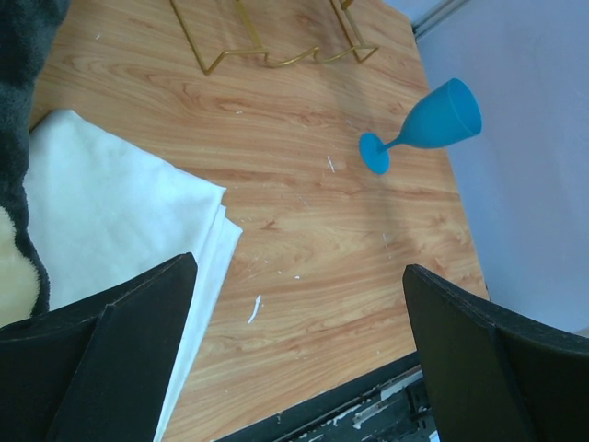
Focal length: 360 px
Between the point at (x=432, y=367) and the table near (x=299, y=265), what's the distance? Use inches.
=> Close to 13.1 in.
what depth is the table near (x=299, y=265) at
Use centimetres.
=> Looks like 44.6 cm.
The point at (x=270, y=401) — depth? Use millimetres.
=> Somewhere near 374 mm.
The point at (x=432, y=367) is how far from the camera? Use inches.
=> The camera is 4.6 in from the point at (x=432, y=367).
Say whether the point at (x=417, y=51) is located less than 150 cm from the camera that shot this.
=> yes
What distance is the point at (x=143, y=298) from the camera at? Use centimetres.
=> The point at (x=143, y=298) sits about 10.2 cm away.
